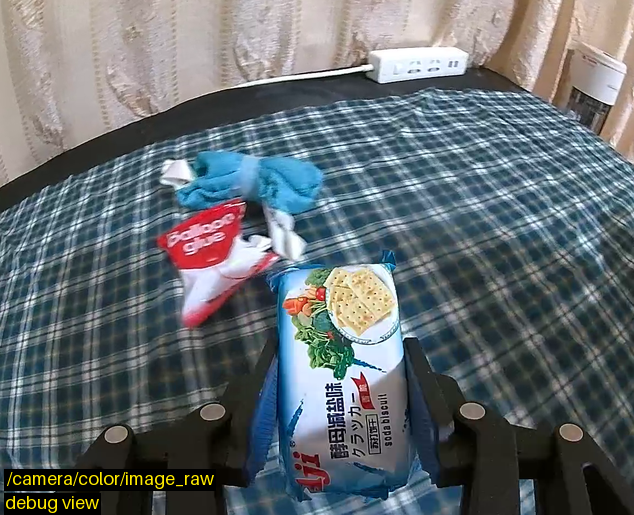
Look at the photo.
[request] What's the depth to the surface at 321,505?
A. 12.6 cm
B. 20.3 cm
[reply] A
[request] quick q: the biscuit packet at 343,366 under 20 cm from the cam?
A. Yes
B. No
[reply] A
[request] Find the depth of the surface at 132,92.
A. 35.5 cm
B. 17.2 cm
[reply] A
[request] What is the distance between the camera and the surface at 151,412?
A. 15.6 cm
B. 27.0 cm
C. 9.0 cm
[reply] A
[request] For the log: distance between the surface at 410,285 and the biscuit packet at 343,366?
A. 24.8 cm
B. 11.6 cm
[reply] B
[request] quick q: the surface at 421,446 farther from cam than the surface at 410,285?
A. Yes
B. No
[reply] B
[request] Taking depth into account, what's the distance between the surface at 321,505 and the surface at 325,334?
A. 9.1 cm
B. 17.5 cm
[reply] A
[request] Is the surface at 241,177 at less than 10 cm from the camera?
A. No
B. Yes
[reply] A
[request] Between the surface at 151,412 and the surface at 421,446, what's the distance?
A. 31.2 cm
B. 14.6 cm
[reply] B
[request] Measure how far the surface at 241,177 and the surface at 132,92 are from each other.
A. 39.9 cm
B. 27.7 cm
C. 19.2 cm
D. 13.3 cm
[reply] B
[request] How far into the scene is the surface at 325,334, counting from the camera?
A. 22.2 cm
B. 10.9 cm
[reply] B
